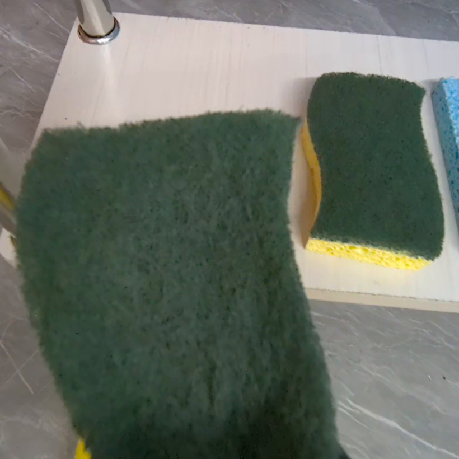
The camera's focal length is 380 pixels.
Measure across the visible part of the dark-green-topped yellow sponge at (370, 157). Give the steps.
True span: about 11.3 cm
Edges: (367, 75), (376, 264)
Apparent span = sqrt((376 - 367)^2 + (264 - 75)^2) = 189 px
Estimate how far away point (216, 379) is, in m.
0.078
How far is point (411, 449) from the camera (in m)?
0.236
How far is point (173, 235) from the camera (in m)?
0.086
